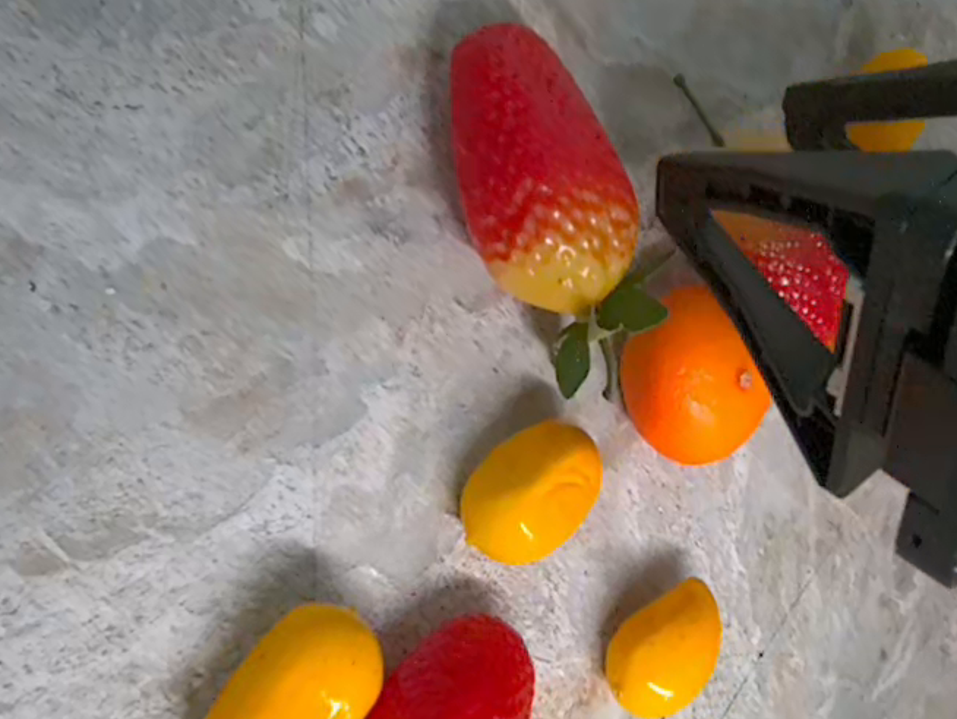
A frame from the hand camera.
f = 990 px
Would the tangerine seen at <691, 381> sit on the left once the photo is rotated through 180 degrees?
yes
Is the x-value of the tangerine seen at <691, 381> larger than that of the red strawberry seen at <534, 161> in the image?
yes
